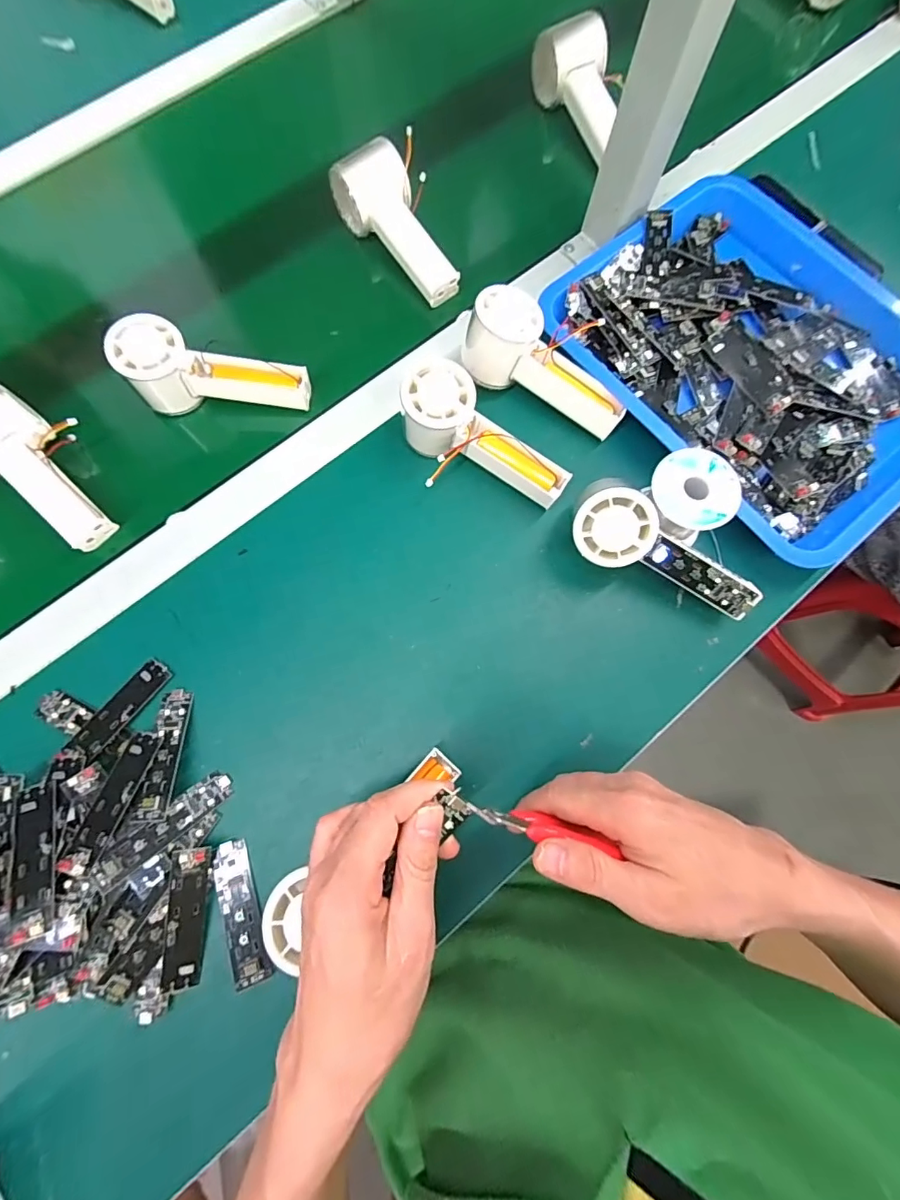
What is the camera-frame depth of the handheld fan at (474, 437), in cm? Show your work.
Opposite edges: (408, 373), (546, 510)
Real span across the view ≈ 16.1 cm
Span in pixels = √((546 − 408)² + (510 − 373)²) = 194 px
Focal length ≈ 470 px
Distance = focal length × real span ÷ span in pixels = 470 × 16.1 ÷ 194 = 39.0 cm
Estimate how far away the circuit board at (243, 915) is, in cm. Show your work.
Opposite edges: (226, 841), (256, 985)
Real span across the view ≈ 10.3 cm
Span in pixels = √((256 − 226)² + (985 − 841)²) = 147 px
Distance = focal length × real span ÷ span in pixels = 470 × 10.3 ÷ 147 = 32.9 cm
